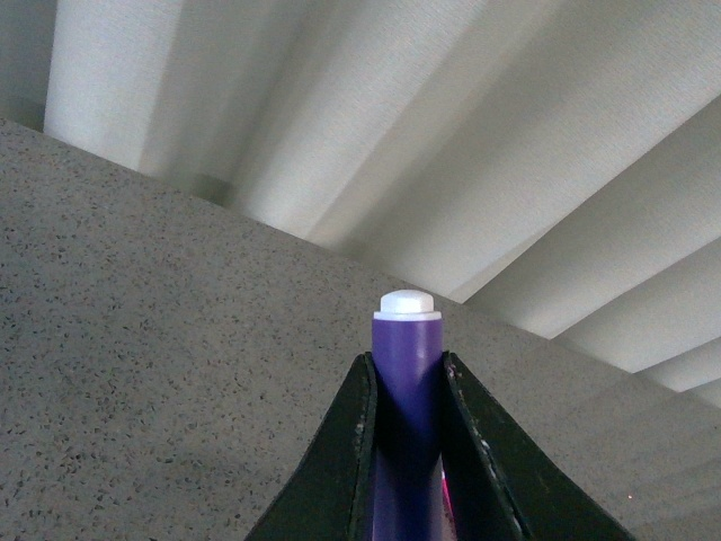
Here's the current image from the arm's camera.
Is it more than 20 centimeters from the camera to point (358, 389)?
no
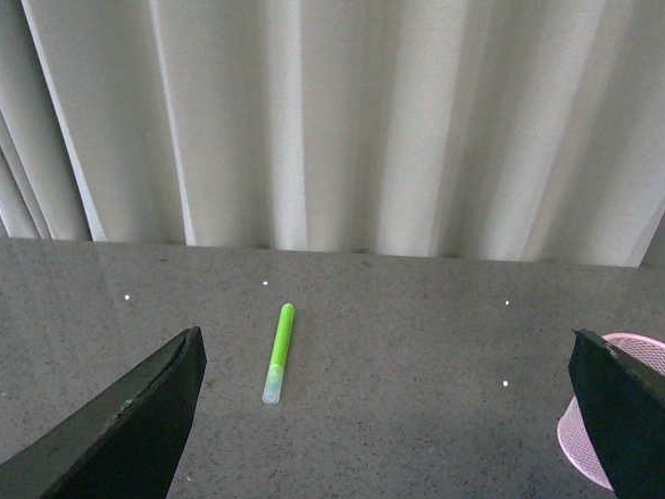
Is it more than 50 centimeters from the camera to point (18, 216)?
yes
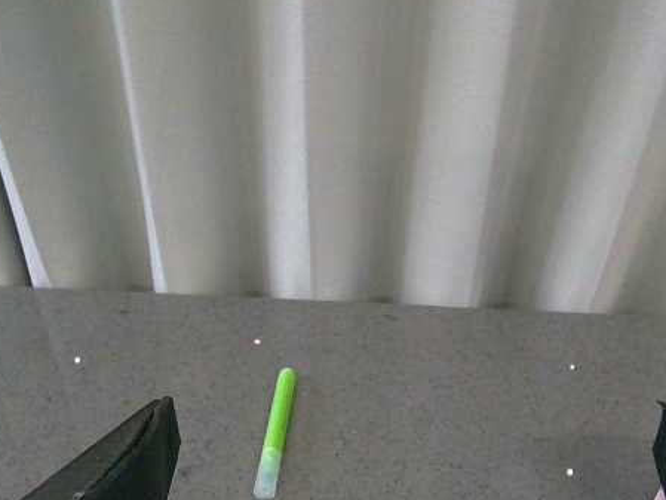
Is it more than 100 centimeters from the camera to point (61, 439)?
no
